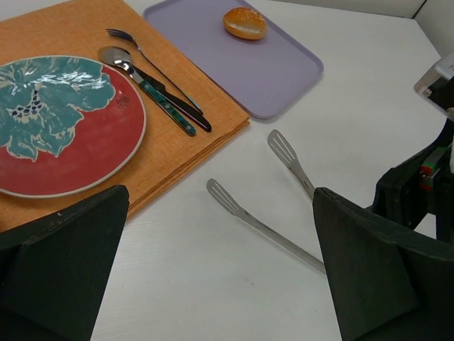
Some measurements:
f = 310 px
1. If the goal is to get the plate located at [65, 117] farther from the photo's vertical midline, should I tap its left or right side?
right
2. Is there more horizontal room between the spoon located at [113, 56] and the right edge of the photo than between it and the left edge?
yes
